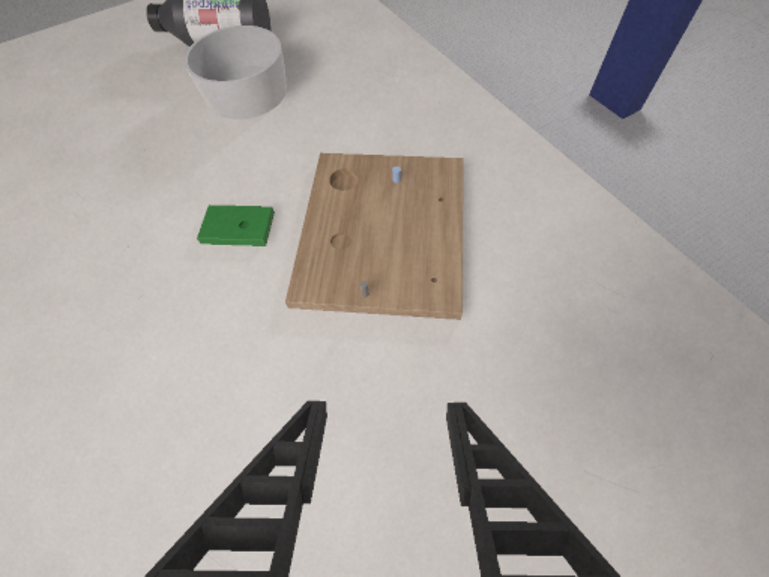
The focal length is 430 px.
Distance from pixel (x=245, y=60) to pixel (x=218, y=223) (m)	0.242 metres
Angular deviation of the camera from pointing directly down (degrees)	30 degrees
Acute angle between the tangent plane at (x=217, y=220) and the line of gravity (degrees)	90 degrees
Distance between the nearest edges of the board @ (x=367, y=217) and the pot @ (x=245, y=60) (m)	0.100 metres
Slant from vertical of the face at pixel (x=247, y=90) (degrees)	5 degrees
